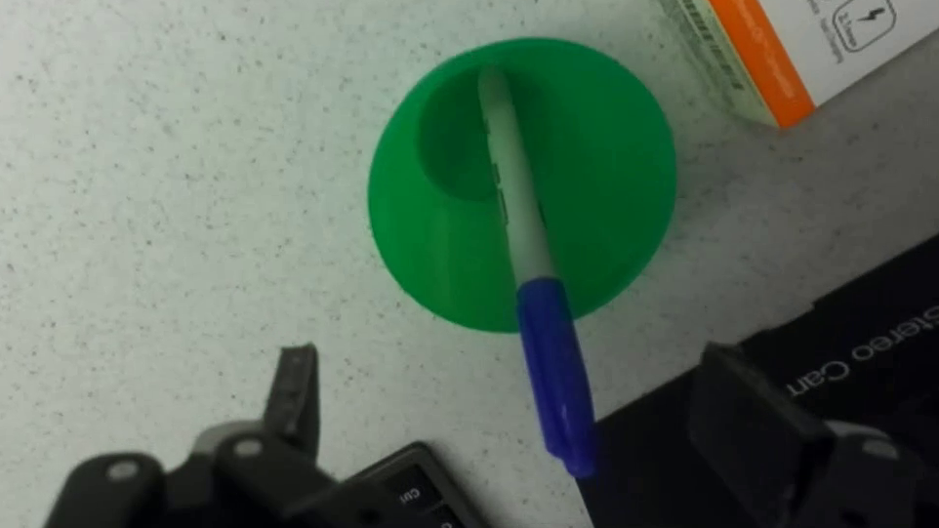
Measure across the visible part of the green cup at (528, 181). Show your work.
Real span ≈ 7.6 cm
Endpoints: (370, 217), (673, 149)
Span in the image = √((673 − 370)² + (217 − 149)²) = 311 px
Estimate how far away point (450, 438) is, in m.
0.305
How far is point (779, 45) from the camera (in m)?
0.197
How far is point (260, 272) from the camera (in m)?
0.276
